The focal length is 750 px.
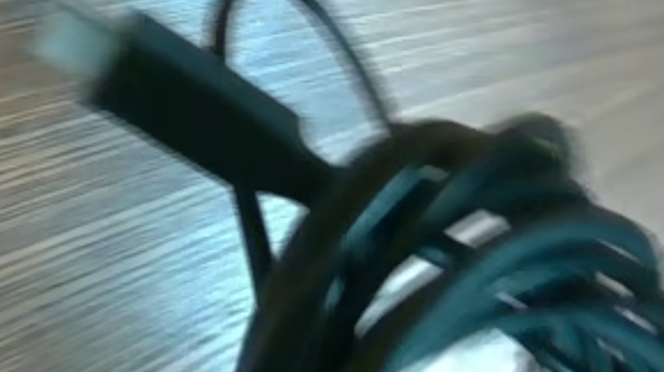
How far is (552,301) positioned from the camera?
111 mm

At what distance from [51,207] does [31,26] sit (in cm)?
4.0

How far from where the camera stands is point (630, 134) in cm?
39.9

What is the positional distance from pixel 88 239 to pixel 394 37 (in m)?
0.120

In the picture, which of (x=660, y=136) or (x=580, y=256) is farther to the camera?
(x=660, y=136)

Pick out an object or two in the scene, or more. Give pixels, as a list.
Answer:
- silvery-tipped plug [132, 56]

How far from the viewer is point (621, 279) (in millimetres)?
115

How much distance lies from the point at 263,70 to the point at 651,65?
0.271 metres

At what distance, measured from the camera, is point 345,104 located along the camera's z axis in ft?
0.757

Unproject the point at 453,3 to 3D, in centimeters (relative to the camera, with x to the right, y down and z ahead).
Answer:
(4.1, -6.2, 26.3)

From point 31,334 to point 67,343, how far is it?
0.034 feet

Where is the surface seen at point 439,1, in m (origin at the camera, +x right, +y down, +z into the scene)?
(0.035, -0.062, 0.257)

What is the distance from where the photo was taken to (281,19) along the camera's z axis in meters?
0.205

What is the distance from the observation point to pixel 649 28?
390 mm

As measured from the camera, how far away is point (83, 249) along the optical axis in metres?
0.171

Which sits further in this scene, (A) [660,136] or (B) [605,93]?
(A) [660,136]

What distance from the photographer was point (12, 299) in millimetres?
159
